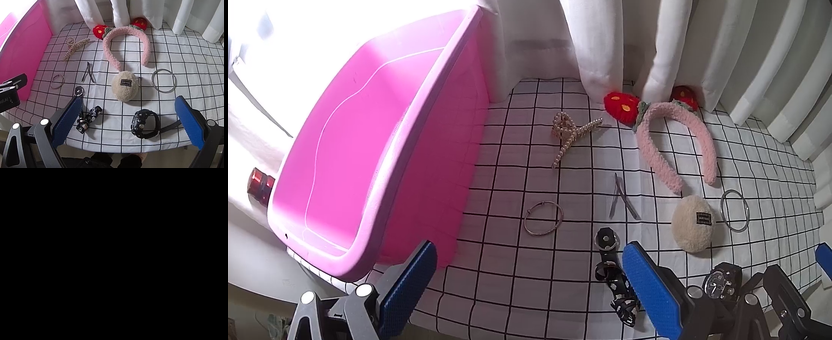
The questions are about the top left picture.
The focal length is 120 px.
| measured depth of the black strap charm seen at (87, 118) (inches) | 10.1 |
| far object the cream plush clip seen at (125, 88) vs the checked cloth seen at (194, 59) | checked cloth |
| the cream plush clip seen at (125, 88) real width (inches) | 2.7 |
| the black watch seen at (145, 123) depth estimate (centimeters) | 21.8 |
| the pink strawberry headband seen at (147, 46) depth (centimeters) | 35.2 |
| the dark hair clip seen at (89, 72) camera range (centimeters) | 33.5 |
